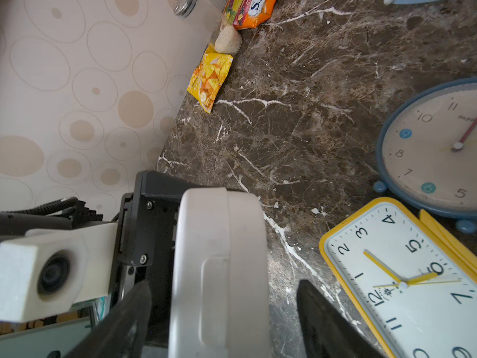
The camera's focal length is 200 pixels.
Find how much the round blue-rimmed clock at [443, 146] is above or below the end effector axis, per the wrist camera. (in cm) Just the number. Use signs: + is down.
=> -2.6
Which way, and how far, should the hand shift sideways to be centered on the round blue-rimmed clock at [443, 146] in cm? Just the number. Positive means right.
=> +21.6
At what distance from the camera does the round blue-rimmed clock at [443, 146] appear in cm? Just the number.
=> 19.7
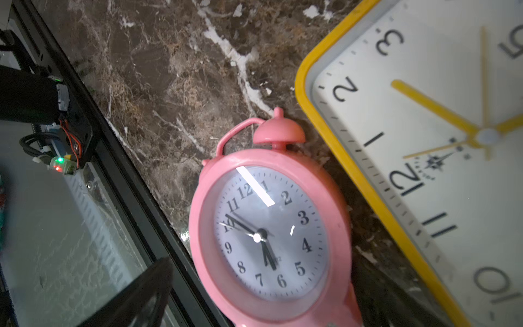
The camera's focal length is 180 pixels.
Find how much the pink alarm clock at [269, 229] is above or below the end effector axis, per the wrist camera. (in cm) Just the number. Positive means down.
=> -0.2
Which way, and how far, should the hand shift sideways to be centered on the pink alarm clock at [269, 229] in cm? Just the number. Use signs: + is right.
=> +0.5
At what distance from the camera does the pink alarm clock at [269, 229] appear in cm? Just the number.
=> 11.3
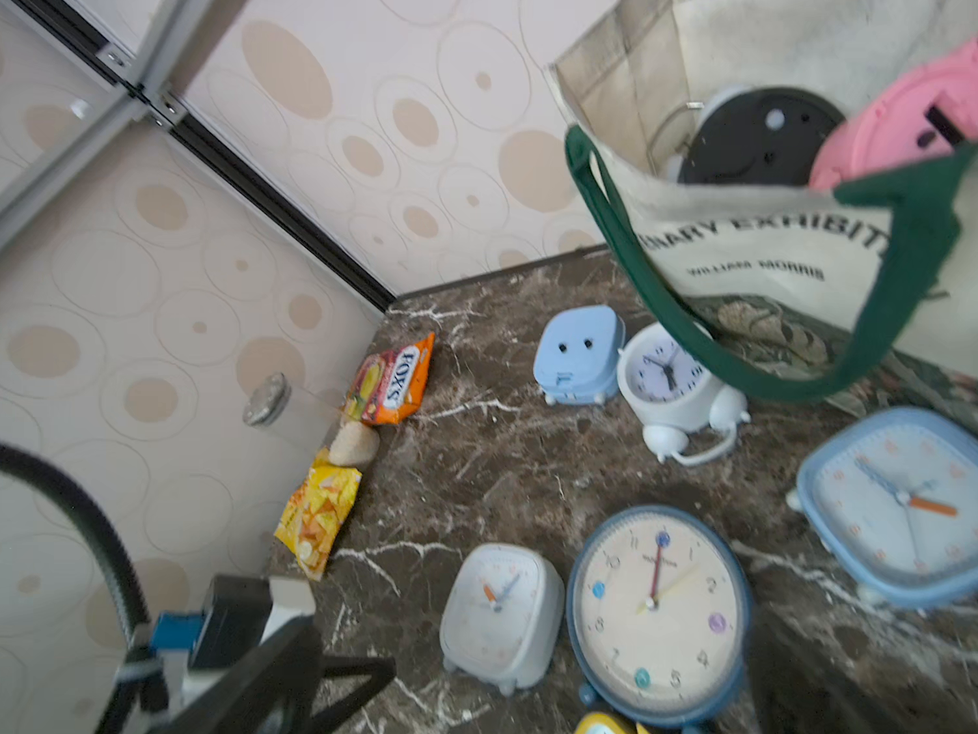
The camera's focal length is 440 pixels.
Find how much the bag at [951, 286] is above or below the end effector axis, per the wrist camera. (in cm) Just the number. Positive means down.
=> -4.3
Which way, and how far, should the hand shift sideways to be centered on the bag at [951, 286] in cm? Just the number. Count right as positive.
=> +17.0
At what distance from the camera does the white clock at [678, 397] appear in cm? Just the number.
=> 35.9
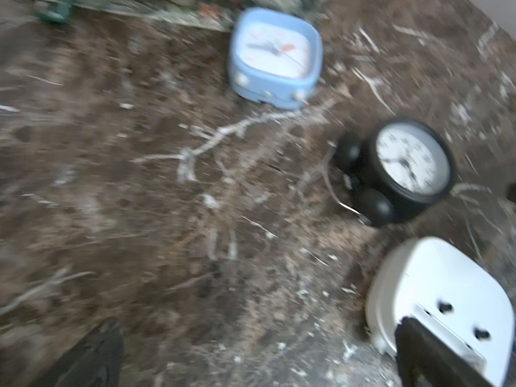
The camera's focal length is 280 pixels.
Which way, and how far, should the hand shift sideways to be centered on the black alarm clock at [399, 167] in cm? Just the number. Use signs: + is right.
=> +12.3
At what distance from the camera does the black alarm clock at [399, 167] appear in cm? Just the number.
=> 24.3
